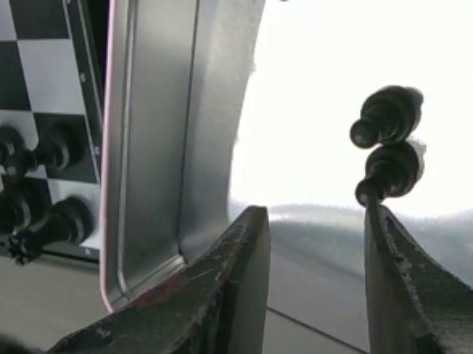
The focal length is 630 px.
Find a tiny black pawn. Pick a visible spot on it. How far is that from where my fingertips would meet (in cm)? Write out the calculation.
Where the fingertips would meet: at (317, 219), depth ~ 14.9 cm
Tiny black pawn: at (69, 221), depth ~ 30.7 cm
Forward = object depth - fingertip depth = 30.7 - 14.9 = 15.8 cm
Right of the fingertips ~ -12.5 cm
Down from the fingertips ~ 2.2 cm
Straight-line distance = sqrt(forward**2 + right**2 + down**2) = sqrt(15.8**2 + (-12.5)**2 + 2.2**2) = 20.3 cm
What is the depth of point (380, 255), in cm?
11.2
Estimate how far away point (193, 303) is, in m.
0.088
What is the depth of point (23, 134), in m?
0.317
